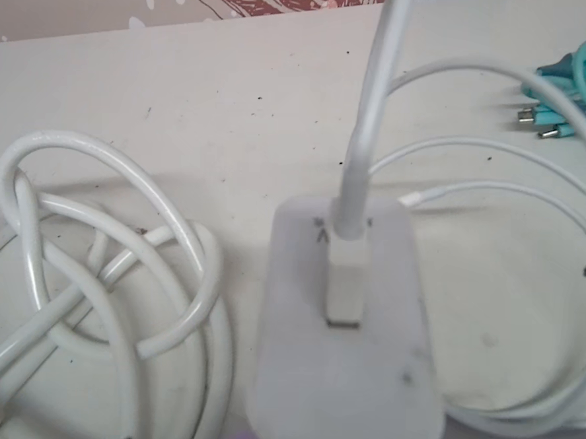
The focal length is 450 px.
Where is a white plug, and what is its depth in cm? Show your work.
Position in the image: (343, 366)
Opposite edges: (248, 392), (433, 360)
Apparent size = √((433 - 248)² + (392 - 360)²) = 188 px
Physical size ≈ 2.8 cm
Depth = focal length × physical size / apparent size = 450 × 2.8 / 188 = 6.7 cm
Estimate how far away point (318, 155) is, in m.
0.246
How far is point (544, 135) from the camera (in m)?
0.230
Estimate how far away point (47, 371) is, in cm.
16.9
